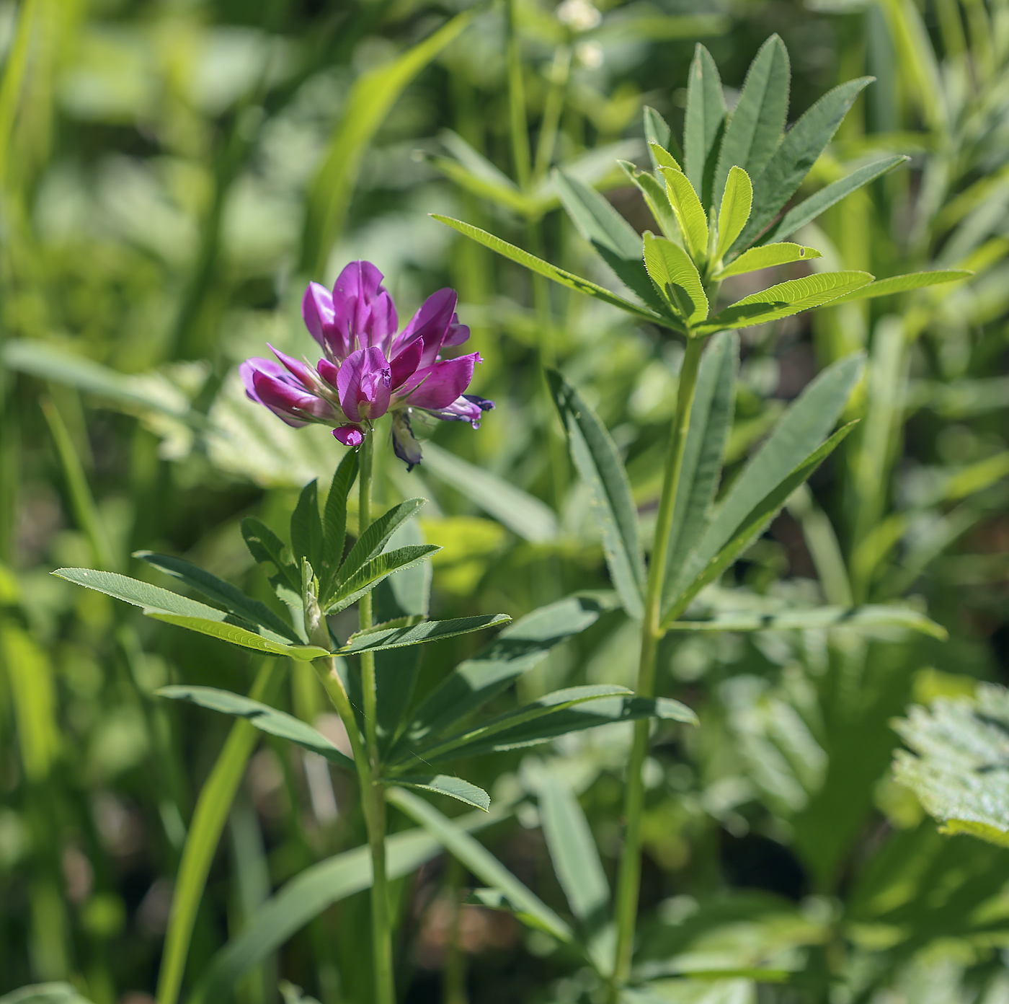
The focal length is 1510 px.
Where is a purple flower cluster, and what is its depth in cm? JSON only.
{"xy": [371, 365], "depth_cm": 18.4}
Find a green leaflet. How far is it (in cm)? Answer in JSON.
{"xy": [816, 620], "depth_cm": 21.8}
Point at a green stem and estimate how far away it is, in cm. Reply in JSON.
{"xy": [649, 671], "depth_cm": 21.5}
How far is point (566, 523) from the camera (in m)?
0.285
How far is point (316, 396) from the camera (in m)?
0.190
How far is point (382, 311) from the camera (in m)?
0.195
